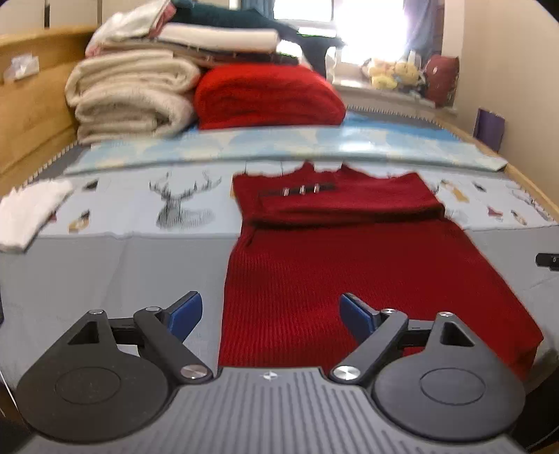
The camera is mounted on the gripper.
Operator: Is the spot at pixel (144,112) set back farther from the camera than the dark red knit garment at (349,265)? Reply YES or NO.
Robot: YES.
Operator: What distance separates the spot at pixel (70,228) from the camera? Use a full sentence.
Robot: Seen from the camera, the spot at pixel (70,228) lies at a depth of 18.0 inches.
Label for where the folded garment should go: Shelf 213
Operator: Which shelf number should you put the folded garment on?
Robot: The folded garment should go on shelf 213.
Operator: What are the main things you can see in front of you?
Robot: Bed, dark red garment, folded blankets, patterned bedsheet, window, gripper fingers
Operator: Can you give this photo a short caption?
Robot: Dark red garment laid on a bed
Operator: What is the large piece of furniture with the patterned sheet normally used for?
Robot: Sleeping or resting
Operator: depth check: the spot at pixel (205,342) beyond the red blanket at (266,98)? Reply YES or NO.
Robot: NO.
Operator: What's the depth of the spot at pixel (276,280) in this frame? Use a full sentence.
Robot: The spot at pixel (276,280) appears at a camera distance of 14.4 inches.
